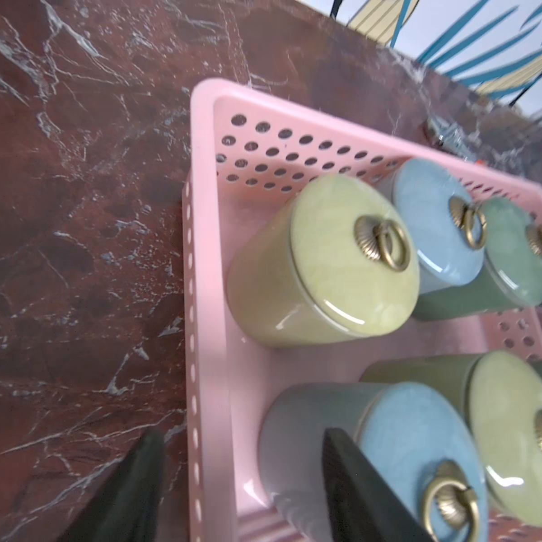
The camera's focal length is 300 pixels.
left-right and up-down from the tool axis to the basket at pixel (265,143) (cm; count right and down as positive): [1.4, -6.9]
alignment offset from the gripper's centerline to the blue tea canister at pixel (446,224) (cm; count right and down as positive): [11.8, -3.1]
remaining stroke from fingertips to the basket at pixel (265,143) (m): 0.132
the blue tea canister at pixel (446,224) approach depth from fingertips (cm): 10.5
